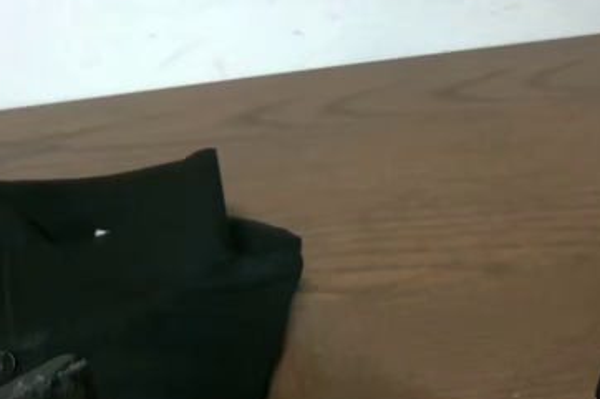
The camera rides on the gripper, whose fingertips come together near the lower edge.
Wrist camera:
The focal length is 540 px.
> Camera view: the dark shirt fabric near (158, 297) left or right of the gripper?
left
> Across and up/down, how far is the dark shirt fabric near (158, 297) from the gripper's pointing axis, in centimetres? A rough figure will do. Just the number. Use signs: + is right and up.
[-9, -9]
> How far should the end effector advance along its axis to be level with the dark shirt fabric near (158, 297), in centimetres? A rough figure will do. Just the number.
14
